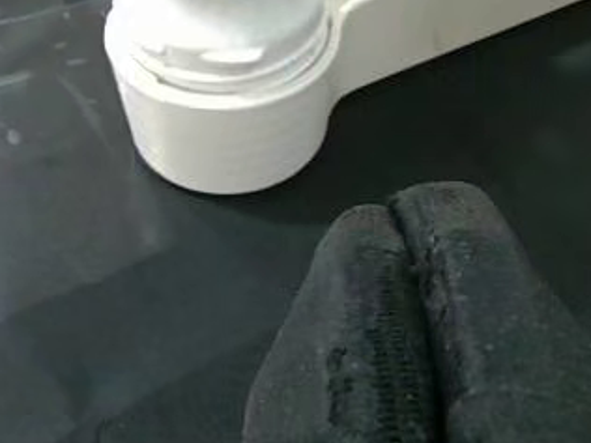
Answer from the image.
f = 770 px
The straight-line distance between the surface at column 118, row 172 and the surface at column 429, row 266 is 14.1 cm.
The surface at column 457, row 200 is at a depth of 8.4 cm.
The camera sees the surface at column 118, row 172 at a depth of 20.2 cm.
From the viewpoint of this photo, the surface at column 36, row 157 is 20.4 cm away.
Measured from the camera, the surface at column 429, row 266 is 7.5 cm away.
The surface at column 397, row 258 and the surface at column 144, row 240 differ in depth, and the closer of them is the surface at column 397, row 258.
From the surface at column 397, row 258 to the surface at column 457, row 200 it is 1.1 cm.
